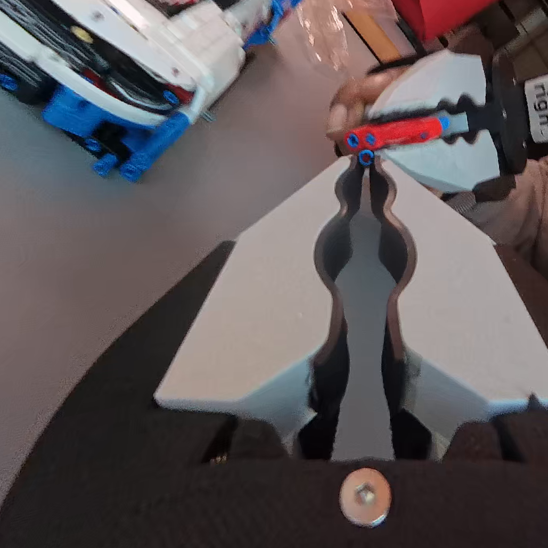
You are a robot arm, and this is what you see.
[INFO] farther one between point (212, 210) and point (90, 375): point (212, 210)
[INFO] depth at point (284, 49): 369mm
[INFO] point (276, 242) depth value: 98mm
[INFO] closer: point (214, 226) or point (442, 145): point (442, 145)
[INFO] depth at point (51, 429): 73mm
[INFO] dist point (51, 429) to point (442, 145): 143mm
